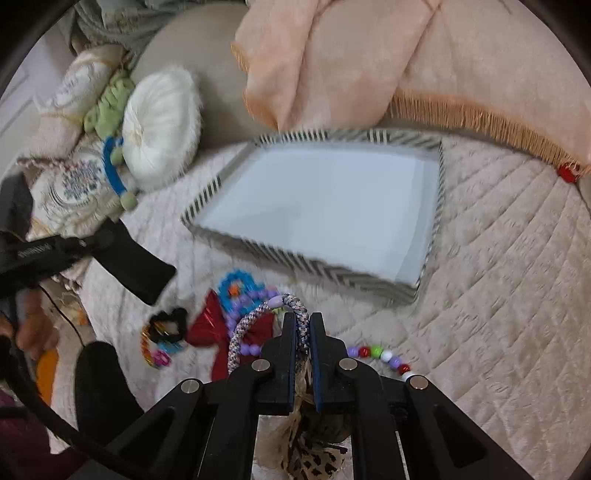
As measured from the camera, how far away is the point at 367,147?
30.0cm

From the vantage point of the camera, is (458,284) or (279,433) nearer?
(279,433)

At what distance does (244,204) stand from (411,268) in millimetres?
249

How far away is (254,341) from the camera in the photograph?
18.1 cm

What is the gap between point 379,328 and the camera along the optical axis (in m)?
0.174

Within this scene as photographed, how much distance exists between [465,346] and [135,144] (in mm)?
825

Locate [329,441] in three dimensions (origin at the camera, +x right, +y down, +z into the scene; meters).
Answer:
(0.021, 0.118, 0.115)

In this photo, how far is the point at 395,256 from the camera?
0.665ft

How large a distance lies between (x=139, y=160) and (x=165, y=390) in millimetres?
612

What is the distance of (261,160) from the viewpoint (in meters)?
0.398

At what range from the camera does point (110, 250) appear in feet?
0.575

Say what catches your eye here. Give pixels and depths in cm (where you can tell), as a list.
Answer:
- red bow (210, 326): 20.3 cm
- speckled woven bracelet (255, 317)
- striped tray (295, 254): 19.5 cm
- blue beaded bracelet (236, 282)
- bright multicoloured bracelet (157, 356)
- quilted cover (499, 259)

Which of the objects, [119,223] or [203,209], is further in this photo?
[203,209]

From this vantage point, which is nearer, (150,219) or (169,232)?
(169,232)

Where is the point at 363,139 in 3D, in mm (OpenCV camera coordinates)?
(99, -182, 295)

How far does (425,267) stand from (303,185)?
0.211 m

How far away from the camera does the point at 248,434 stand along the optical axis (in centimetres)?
4.8

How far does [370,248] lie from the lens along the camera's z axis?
8.53 inches
